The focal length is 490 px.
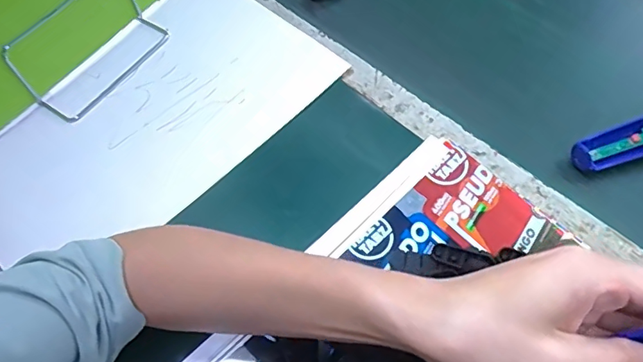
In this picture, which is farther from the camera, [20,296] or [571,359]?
[20,296]

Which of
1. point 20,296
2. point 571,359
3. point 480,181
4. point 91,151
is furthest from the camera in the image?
point 91,151

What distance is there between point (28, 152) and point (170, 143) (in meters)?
0.136

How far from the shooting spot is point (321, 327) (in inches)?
11.33

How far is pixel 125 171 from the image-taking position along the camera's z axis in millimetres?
513

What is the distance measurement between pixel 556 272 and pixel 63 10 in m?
0.501

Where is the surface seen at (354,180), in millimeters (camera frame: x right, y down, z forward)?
(30, -1, 451)

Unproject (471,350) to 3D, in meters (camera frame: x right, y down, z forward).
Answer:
(0.070, 0.079, 0.233)

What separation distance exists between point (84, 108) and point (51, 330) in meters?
0.293

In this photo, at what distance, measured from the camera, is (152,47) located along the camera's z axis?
21.25 inches

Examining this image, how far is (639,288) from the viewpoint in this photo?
227 millimetres

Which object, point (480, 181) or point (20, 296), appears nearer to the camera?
point (20, 296)

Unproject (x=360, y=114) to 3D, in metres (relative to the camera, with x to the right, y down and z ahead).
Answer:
(0.039, -0.066, 0.486)

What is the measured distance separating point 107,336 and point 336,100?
0.299 metres

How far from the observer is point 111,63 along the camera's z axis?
529 millimetres

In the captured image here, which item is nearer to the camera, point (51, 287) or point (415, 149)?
point (51, 287)

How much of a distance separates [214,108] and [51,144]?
164 mm

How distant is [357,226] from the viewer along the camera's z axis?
1.398ft

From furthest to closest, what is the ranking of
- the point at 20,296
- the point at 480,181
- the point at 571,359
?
the point at 480,181 → the point at 20,296 → the point at 571,359

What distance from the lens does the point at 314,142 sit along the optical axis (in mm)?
470

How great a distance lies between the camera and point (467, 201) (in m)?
0.426

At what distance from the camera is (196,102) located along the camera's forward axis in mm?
504

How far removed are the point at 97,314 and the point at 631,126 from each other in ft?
1.572
